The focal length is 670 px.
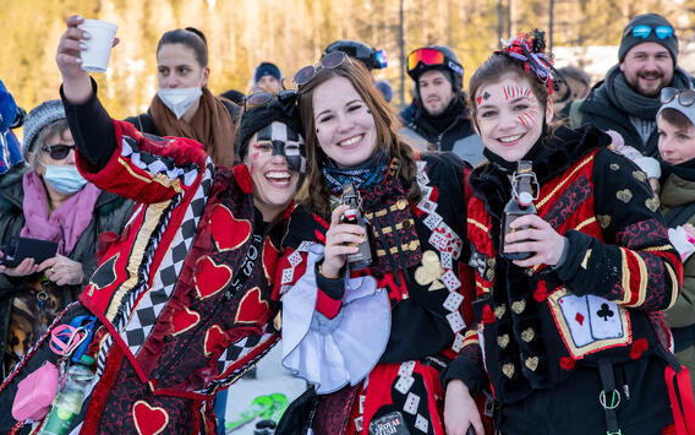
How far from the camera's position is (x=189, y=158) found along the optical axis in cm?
225

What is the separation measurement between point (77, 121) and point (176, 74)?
5.68ft

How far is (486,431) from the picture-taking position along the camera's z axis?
2.03 m

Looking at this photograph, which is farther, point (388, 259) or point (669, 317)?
point (669, 317)

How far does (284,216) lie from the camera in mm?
2378

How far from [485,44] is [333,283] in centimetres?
3712

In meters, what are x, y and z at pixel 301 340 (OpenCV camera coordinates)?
(-0.14, 0.37, 2.03)

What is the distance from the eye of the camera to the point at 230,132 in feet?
11.7

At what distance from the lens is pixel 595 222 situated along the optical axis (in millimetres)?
1831

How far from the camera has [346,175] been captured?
7.17ft

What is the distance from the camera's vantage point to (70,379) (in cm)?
214

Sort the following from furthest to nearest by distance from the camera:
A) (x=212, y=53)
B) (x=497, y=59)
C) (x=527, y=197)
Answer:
1. (x=212, y=53)
2. (x=497, y=59)
3. (x=527, y=197)

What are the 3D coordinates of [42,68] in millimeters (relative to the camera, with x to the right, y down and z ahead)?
(-15730, -7690, 35088)

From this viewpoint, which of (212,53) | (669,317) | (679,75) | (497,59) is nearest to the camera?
(497,59)

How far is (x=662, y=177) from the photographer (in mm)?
2940

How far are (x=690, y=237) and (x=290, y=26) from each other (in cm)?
4308

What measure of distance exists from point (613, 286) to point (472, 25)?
41.2 metres

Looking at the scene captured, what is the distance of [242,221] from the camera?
228 cm

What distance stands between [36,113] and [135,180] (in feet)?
3.80

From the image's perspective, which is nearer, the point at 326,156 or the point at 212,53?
the point at 326,156

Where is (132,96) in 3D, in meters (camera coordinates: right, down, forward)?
(-10.70, -6.04, 33.77)

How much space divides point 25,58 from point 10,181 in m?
39.0

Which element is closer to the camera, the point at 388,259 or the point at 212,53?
the point at 388,259
